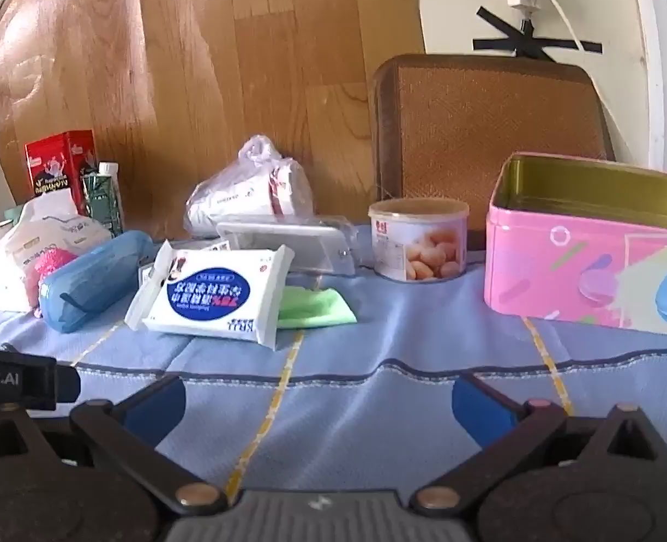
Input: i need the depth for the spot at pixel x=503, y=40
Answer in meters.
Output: approx. 0.482 meters
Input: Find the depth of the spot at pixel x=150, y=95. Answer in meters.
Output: approx. 0.532 meters
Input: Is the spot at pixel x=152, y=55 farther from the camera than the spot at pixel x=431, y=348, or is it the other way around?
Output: the spot at pixel x=152, y=55
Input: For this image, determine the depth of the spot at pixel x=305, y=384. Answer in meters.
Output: approx. 0.205 meters
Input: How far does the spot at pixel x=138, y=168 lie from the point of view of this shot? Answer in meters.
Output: approx. 0.575 meters
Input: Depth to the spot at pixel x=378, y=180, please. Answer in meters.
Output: approx. 0.528 meters
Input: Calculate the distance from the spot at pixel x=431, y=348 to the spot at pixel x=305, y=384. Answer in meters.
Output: approx. 0.073 meters
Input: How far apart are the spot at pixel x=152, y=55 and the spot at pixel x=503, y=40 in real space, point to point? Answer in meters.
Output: approx. 0.516 meters
